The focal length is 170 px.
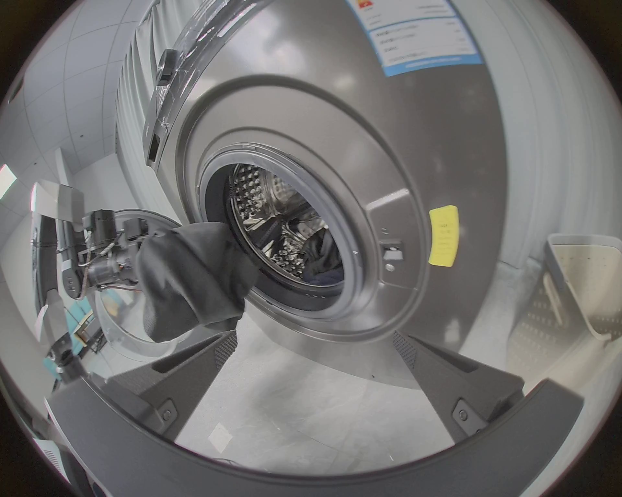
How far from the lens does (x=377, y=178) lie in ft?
0.403

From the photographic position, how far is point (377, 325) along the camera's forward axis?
0.761 ft

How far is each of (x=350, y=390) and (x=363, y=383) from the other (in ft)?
0.148

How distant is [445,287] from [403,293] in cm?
4.8

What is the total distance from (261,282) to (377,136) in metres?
0.380

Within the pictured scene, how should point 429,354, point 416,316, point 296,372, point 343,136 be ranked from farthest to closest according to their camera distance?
point 296,372 → point 416,316 → point 343,136 → point 429,354

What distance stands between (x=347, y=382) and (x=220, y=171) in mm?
623

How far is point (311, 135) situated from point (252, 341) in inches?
32.93

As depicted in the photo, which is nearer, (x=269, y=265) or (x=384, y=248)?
(x=384, y=248)

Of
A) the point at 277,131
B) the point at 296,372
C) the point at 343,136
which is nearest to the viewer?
the point at 343,136

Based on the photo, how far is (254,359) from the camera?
61.3 cm

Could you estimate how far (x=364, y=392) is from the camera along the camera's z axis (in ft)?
1.247

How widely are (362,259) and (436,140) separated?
0.419 feet

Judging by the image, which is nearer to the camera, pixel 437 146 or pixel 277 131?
pixel 437 146

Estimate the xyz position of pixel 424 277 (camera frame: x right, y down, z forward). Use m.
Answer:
(0.111, 0.029, 0.144)

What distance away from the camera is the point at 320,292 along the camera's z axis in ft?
1.172

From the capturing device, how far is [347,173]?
5.31 inches

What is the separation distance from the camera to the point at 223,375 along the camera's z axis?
56.9 centimetres

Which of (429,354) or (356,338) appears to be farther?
(356,338)

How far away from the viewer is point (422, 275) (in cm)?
14.4

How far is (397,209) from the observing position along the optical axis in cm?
12.8

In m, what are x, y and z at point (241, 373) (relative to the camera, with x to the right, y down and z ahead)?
(-0.284, 0.521, 0.561)

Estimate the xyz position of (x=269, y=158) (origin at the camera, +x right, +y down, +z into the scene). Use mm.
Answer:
(-42, -92, 157)
